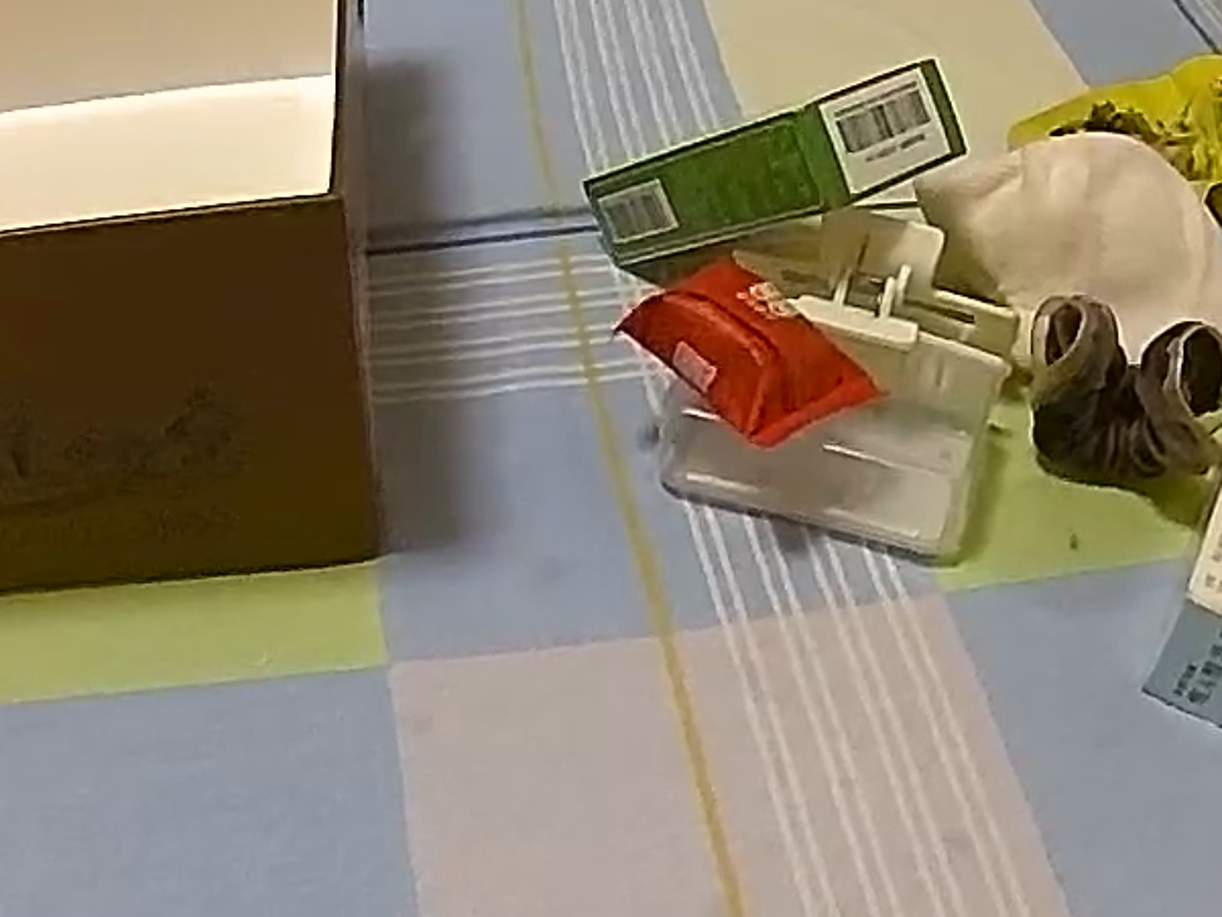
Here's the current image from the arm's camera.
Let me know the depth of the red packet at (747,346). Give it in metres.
0.367
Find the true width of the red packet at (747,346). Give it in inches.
1.3
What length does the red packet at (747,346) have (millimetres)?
52
